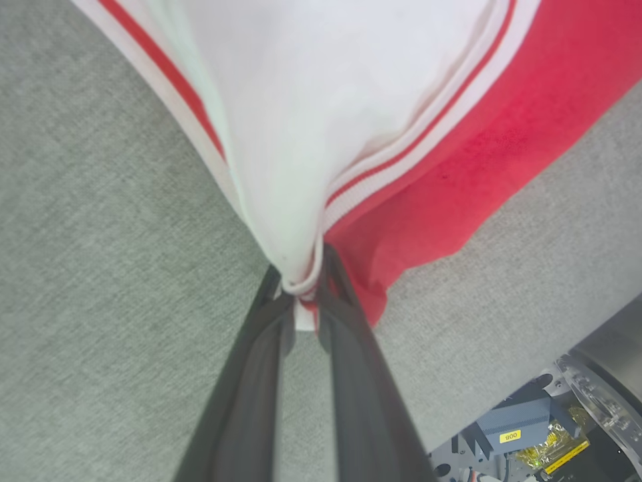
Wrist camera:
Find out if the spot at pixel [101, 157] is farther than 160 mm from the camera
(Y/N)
N
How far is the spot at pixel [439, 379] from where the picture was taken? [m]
0.147 m
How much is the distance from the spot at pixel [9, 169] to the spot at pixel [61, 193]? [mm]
15 mm
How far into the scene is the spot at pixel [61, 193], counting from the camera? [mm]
94 mm
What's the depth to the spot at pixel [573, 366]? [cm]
36.2 cm
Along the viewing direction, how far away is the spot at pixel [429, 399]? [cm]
15.1 cm
